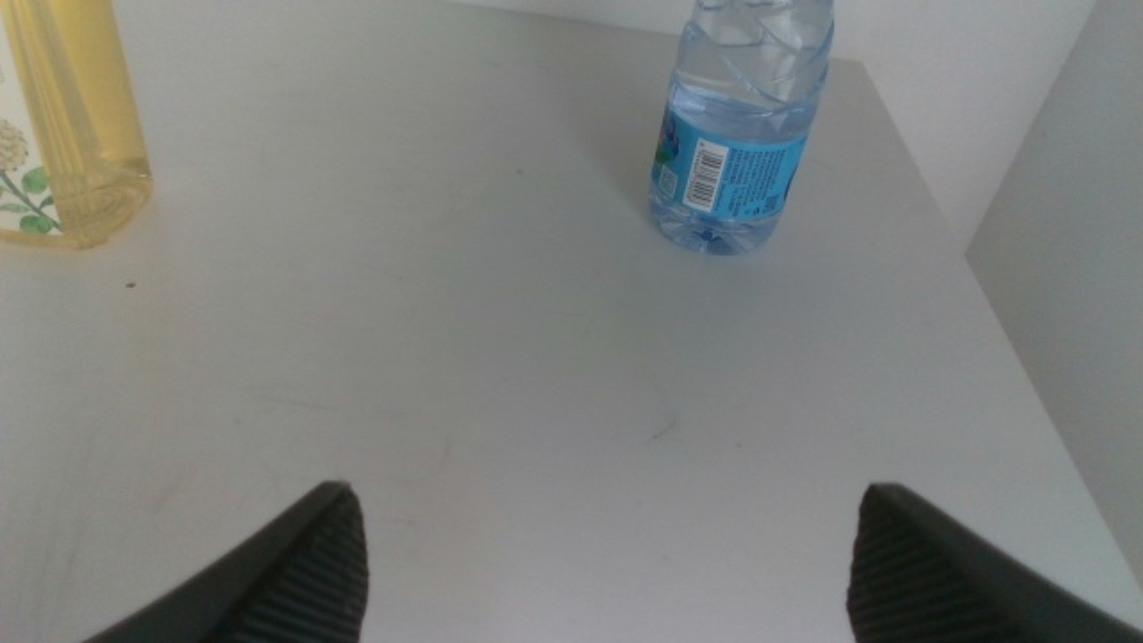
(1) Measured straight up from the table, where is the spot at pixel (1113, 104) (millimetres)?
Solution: 35
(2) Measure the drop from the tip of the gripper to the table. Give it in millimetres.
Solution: 125
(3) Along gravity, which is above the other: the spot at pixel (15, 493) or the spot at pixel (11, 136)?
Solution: spot at pixel (11, 136)
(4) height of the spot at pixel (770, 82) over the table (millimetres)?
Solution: 88
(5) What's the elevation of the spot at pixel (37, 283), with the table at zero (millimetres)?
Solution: 0
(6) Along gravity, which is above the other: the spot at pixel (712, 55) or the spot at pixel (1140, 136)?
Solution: spot at pixel (712, 55)
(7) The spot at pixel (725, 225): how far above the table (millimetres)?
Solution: 20
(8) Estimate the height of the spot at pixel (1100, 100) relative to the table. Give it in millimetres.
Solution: 31
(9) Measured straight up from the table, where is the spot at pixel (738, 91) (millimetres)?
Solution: 82
